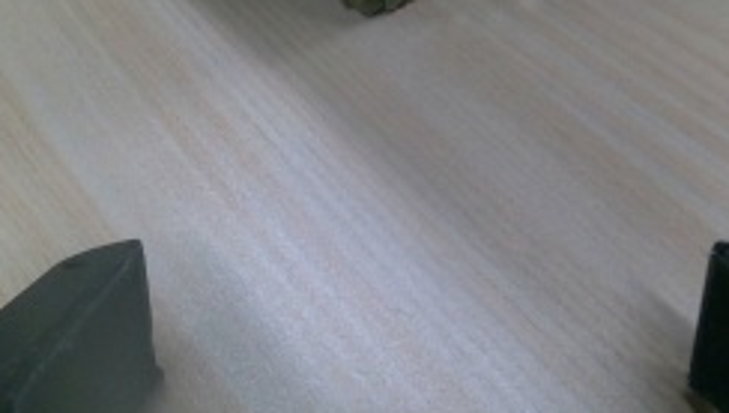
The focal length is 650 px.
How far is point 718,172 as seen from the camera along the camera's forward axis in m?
0.12

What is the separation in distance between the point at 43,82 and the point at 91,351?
82mm

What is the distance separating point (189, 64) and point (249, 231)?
41 millimetres

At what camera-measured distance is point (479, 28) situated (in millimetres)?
134

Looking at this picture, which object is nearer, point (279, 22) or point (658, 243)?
point (658, 243)

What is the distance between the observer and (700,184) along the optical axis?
11.4 cm

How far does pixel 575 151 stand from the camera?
0.389ft

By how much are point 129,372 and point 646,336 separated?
7.6 cm

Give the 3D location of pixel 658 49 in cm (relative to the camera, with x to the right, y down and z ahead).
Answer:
(5.9, -3.1, 13.1)

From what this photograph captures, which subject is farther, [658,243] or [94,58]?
[94,58]

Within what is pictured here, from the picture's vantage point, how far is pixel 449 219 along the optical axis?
11.2 cm

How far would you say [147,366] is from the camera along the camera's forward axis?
0.10 meters

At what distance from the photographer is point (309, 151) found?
119 millimetres

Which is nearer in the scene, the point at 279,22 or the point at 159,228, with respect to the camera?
the point at 159,228

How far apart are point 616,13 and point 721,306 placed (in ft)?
0.25

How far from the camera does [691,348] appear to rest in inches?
3.92

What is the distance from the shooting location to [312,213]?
0.370ft

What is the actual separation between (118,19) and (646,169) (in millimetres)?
109

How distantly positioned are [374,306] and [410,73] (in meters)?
0.05

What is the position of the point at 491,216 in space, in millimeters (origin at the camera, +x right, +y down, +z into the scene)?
(22, 2, 112)

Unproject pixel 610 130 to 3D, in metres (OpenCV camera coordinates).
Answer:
(0.046, -0.014, 0.121)
